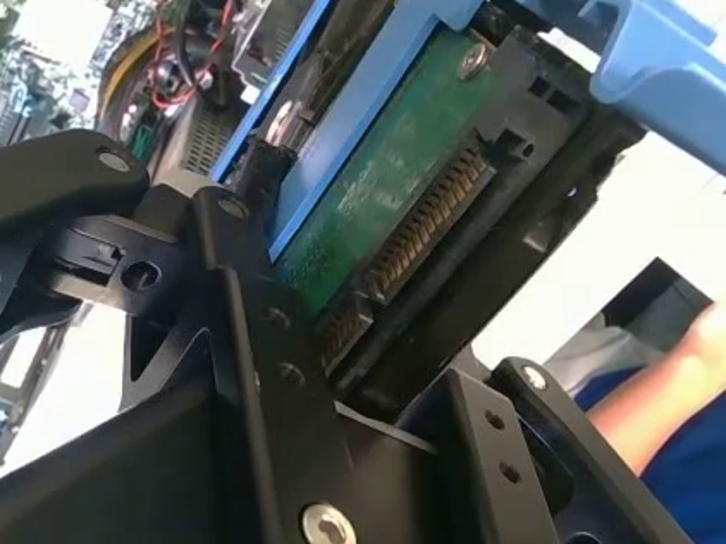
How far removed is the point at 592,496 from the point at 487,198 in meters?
0.047

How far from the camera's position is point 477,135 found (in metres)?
0.098

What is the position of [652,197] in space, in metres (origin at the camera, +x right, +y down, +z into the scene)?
(0.204, -0.054, 0.504)

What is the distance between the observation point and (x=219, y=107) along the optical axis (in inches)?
14.56

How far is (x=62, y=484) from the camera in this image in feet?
0.203

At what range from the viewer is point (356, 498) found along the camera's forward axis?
7.3 centimetres

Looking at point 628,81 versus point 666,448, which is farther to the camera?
point 666,448

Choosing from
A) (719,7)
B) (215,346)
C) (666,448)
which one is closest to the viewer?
(215,346)

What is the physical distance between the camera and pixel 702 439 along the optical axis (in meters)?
0.904

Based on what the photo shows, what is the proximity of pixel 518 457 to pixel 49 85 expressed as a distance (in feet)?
1.273

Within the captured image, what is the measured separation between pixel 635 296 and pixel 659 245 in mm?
488

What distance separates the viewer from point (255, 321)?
3.45 inches

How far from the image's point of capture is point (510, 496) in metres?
0.090

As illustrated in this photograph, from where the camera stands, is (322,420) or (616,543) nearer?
(322,420)

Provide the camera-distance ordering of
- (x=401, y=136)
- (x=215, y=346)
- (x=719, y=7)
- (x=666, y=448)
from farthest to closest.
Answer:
(x=666, y=448) > (x=719, y=7) > (x=401, y=136) > (x=215, y=346)

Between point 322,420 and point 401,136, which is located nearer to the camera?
point 322,420

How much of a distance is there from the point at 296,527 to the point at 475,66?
6.9 centimetres

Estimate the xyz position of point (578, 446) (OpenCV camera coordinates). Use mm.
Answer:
(33, 27, 112)

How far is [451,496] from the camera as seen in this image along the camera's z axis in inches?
3.63

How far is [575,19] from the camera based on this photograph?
0.098m

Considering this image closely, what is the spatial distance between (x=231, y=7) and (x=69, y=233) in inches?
10.27

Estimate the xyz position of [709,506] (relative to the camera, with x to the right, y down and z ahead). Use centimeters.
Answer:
(39.5, 26.8, 84.6)

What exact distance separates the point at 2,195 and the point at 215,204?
0.124ft
